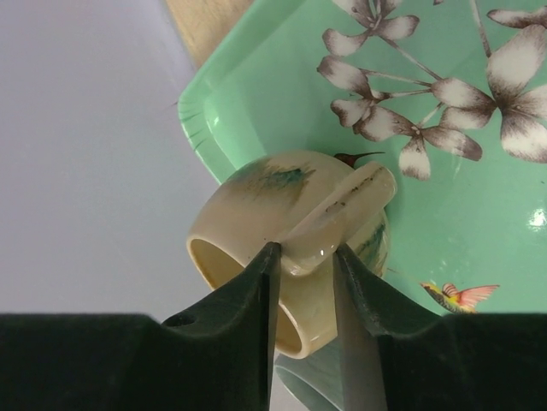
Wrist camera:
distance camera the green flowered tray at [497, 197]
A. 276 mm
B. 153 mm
B
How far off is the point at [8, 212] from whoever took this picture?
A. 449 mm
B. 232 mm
B
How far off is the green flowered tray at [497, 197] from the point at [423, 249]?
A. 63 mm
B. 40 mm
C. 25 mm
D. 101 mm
A
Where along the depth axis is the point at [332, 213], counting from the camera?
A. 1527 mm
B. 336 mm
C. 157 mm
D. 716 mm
C
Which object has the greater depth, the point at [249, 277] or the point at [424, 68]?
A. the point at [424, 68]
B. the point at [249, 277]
A
